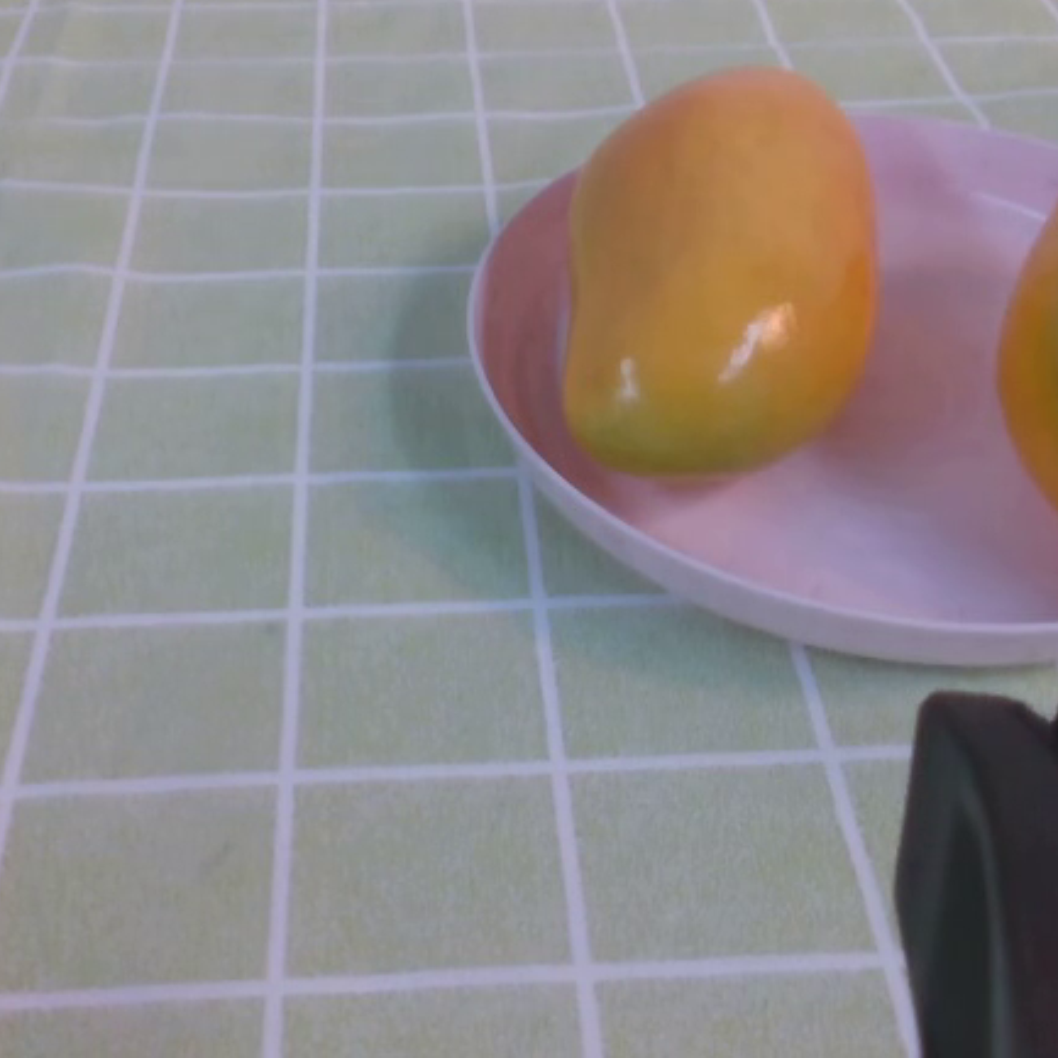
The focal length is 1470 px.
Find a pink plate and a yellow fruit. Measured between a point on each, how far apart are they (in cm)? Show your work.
Pink plate: at (900, 538), depth ≈ 29.7 cm
Yellow fruit: at (722, 226), depth ≈ 28.4 cm
Gap across the image ≈ 7.2 cm
Depth gap = 29.7 − 28.4 = 1.3 cm
Straight-line distance = √(gap across the image² + depth gap²) = √(7.2² + 1.3²) = 7.3 cm
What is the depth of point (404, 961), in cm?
23.2
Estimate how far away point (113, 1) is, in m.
0.498
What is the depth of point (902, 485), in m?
0.309
